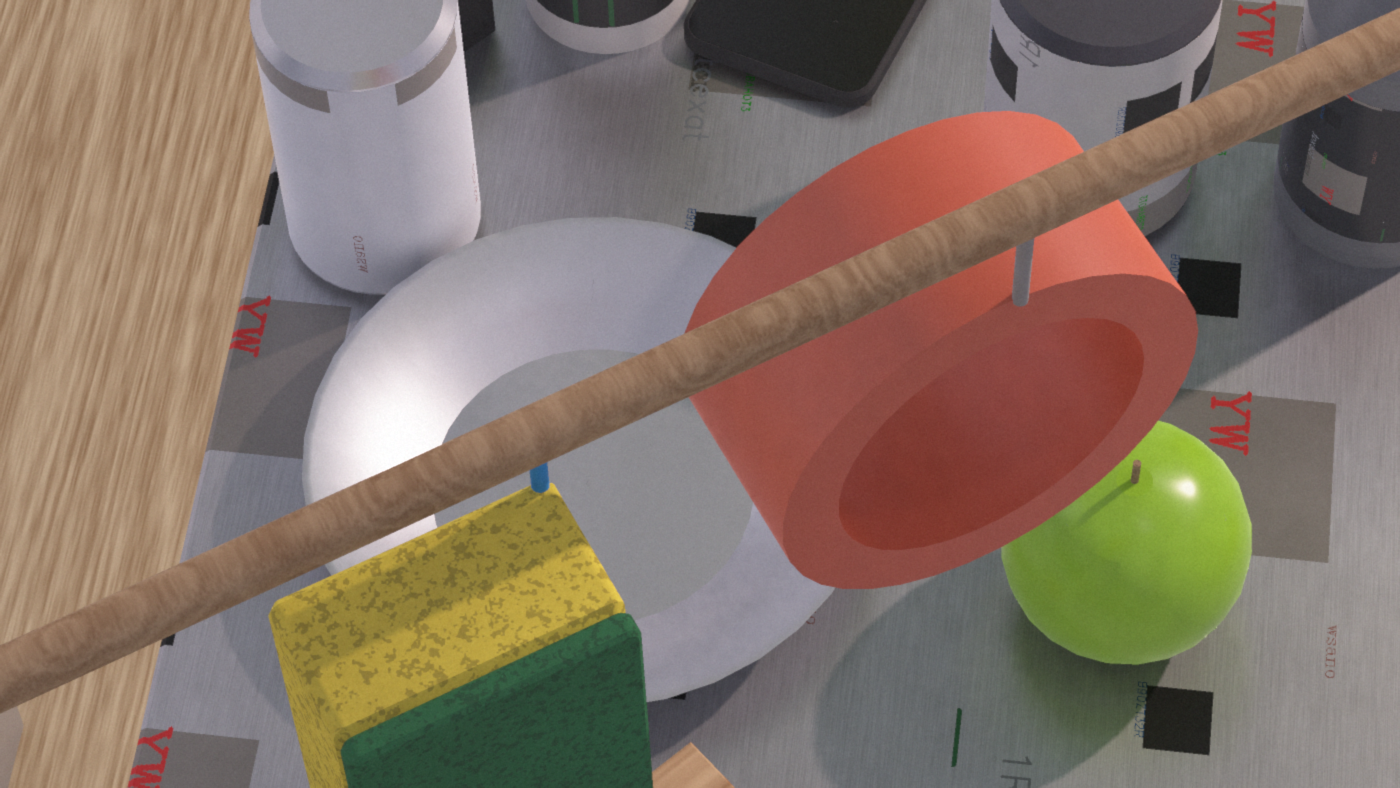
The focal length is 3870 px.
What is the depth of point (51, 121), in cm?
247.5
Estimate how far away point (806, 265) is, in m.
0.81
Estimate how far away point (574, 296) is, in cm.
129.6
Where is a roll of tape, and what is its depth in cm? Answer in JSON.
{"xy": [976, 416], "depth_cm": 88.5}
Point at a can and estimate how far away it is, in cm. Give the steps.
Position in the image: (369, 133)
Opposite edges: (274, 152), (471, 130)
Size in the image = √((471 - 274)² + (152 - 130)²) = 198 px
True size ≈ 6.4 cm
Depth = focal length · true size / size in the image = 3870 · 6.4 / 198 = 125.1 cm
